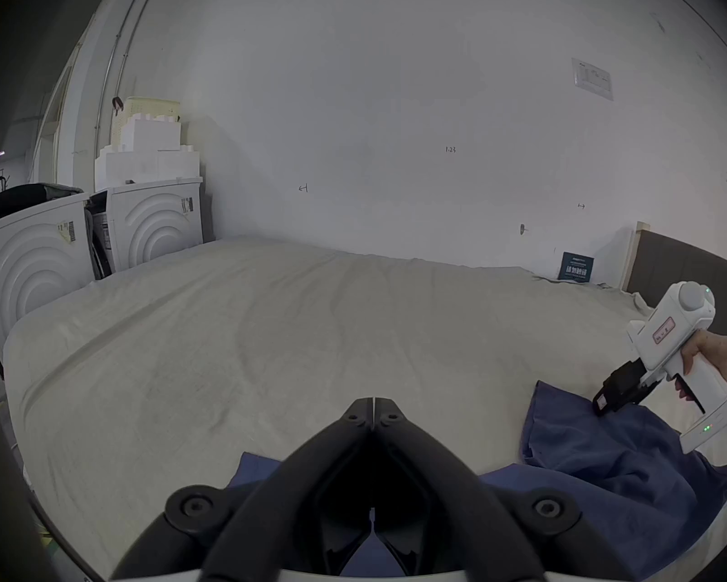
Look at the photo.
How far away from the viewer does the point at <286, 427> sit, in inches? 10.5 inches.
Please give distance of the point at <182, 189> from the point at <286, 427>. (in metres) 1.293 metres.
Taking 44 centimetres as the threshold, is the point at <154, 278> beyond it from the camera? Yes.
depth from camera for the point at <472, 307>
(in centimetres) 58.9 centimetres.
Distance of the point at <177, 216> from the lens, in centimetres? 102.3 centimetres.
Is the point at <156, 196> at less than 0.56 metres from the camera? No.
